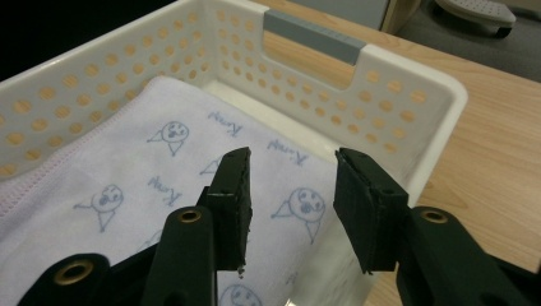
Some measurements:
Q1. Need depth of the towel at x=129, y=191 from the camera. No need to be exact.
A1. Around 169 millimeters.

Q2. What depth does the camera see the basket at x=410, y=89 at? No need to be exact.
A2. Around 165 millimeters.

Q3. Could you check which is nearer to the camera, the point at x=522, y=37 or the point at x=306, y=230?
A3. The point at x=306, y=230.

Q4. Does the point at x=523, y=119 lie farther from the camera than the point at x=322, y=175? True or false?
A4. True.

